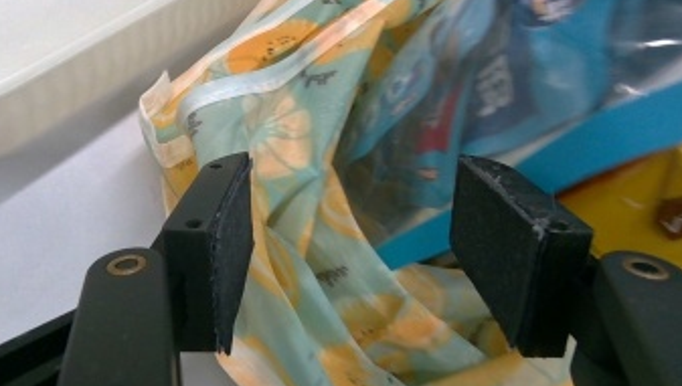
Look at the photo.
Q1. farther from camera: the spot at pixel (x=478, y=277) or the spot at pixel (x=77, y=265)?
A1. The spot at pixel (x=77, y=265).

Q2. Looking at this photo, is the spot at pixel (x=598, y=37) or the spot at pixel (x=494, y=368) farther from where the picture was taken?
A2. The spot at pixel (x=494, y=368).

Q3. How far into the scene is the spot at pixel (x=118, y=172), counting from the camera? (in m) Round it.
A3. 0.16 metres.

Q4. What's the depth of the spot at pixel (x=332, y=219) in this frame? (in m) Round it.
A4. 0.13 metres.

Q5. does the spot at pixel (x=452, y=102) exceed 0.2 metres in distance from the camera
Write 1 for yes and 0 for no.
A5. 0

